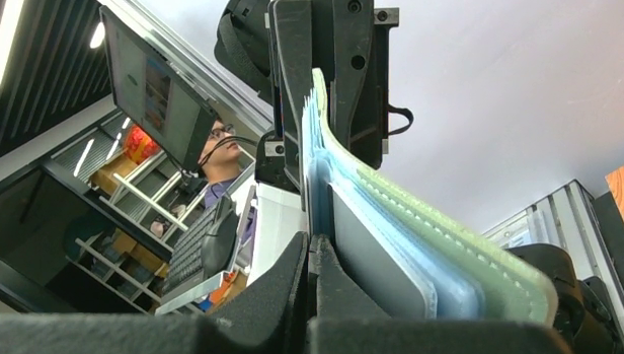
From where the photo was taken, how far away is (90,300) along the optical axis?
4.229 meters

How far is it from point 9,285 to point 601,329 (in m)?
4.210

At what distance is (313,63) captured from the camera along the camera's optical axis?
241 mm

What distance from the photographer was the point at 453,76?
0.643 meters

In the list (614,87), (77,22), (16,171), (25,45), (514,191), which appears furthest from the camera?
(16,171)

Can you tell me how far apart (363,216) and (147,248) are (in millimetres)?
4604

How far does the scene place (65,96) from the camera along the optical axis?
427.8 cm

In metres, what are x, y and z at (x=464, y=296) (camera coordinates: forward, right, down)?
(0.088, 0.031, 0.025)

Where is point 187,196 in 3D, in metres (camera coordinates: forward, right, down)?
(4.571, -1.281, 0.203)

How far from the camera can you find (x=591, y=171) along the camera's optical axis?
0.651 metres

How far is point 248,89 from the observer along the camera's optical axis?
740 mm

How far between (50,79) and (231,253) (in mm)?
4060

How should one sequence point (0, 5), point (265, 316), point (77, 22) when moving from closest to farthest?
1. point (265, 316)
2. point (0, 5)
3. point (77, 22)

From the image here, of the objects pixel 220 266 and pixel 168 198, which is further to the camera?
pixel 168 198

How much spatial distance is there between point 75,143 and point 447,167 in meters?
4.562

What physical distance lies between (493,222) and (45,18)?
365.5 centimetres

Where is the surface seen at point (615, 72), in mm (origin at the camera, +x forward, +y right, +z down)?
(573, 411, -141)

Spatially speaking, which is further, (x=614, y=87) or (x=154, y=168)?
(x=154, y=168)

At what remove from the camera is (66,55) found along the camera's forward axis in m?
3.846

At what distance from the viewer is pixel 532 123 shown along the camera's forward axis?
0.643 metres

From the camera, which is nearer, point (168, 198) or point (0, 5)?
point (0, 5)

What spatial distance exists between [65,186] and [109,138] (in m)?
0.654

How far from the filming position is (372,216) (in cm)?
11.6
